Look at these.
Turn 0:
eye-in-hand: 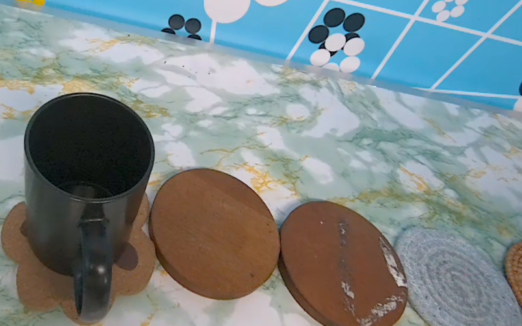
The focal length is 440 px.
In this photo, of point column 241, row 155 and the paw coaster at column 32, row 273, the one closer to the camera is the paw coaster at column 32, row 273.
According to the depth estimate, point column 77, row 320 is 28 centimeters from the camera.
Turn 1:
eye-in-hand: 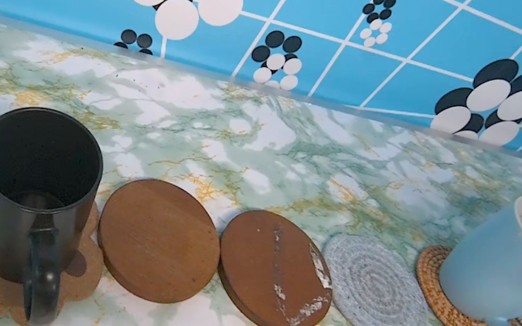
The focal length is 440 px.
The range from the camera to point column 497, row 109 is 76 centimeters.
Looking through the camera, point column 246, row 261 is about 40 centimeters away.
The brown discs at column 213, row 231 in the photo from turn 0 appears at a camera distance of 36 centimeters.
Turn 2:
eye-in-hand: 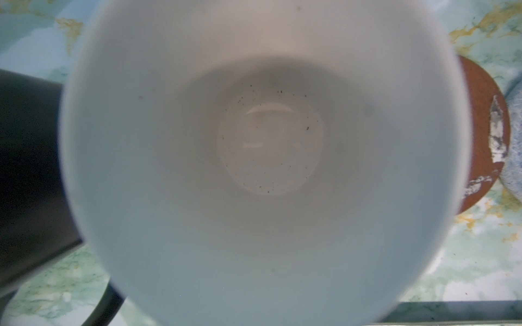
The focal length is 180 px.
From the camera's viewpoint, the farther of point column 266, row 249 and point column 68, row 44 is point column 68, row 44.
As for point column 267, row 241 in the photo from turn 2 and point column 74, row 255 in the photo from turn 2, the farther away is point column 74, row 255 in the photo from turn 2.
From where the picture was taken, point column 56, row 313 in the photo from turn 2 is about 15 centimeters away.
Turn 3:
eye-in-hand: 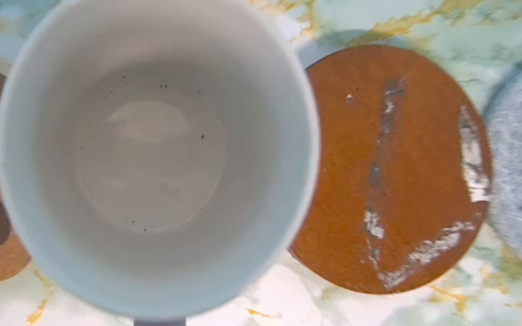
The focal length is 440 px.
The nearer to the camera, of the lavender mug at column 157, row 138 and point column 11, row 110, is point column 11, row 110.
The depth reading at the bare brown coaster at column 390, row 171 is 23 centimeters.
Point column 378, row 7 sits 24 centimeters from the camera.
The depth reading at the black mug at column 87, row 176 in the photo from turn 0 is 32 centimeters.
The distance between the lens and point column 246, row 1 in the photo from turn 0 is 53 centimeters.
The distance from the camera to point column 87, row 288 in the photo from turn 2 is 15 centimeters.
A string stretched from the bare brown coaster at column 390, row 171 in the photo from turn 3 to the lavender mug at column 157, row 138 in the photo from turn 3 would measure 11 centimeters.
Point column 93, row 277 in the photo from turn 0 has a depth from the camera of 23 centimeters.
